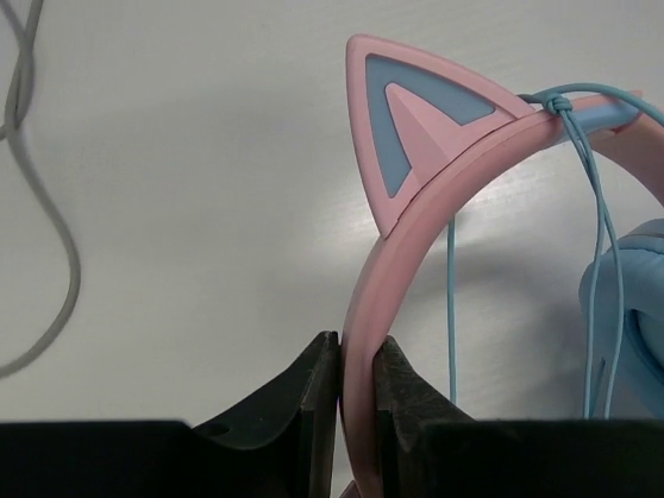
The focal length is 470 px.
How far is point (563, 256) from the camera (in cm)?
22.3
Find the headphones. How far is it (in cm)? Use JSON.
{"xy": [438, 131], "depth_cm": 12.0}
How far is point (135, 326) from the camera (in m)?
0.221
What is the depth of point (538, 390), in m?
0.216
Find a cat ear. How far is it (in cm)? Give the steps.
Position in the image: (420, 107)
Opposite edges: (349, 43), (449, 162)
Apparent size = sqrt((449 - 349)**2 + (162 - 43)**2) = 155 px
True size ~ 4.0 cm
Depth = focal length * true size / apparent size = 470 * 4.0 / 155 = 12.1 cm
